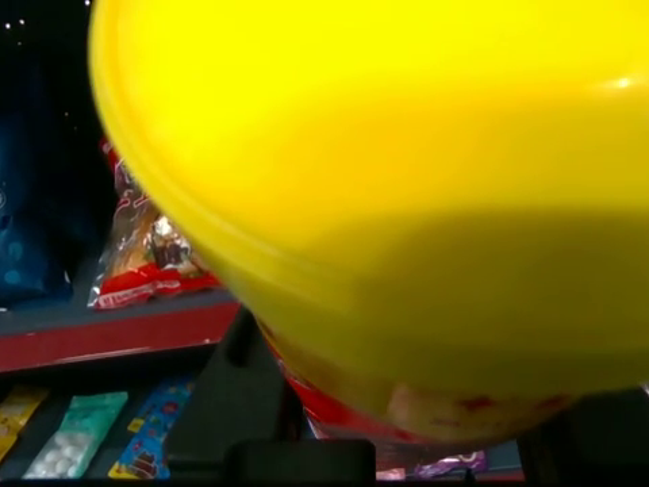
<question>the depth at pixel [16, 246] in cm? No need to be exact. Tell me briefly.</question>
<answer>Approximately 60 cm.</answer>
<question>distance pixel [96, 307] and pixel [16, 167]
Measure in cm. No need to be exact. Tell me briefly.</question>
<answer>It's about 24 cm.</answer>
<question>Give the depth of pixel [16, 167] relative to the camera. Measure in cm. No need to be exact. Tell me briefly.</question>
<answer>Pixel [16, 167] sits about 63 cm away.</answer>
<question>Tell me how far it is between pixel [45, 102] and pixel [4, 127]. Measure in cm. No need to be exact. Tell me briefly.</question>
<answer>Around 9 cm, point to point.</answer>
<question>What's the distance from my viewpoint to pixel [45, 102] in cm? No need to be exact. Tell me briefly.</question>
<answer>Pixel [45, 102] sits about 71 cm away.</answer>
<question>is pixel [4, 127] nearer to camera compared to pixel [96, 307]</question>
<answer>No</answer>
